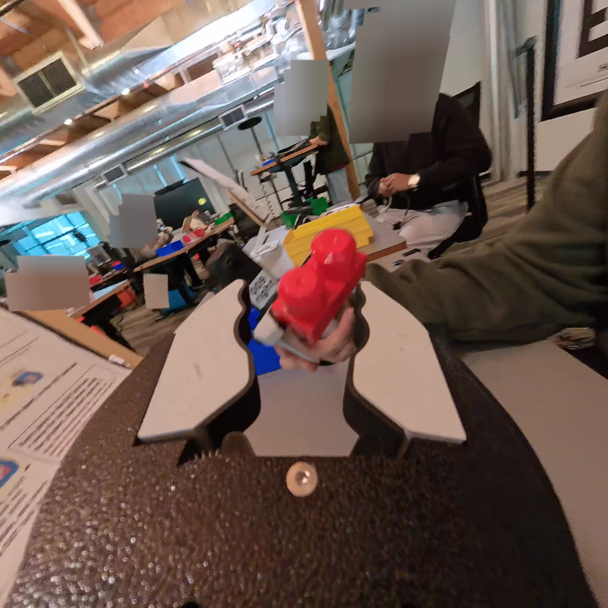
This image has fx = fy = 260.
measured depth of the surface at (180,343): 8.6 centimeters
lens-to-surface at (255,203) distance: 133.8 centimeters
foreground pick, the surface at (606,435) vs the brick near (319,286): the brick near (319,286)
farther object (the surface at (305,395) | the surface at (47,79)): the surface at (47,79)
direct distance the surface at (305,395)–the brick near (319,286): 30.4 centimeters
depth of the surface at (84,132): 490.7 centimeters
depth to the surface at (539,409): 26.4 centimeters
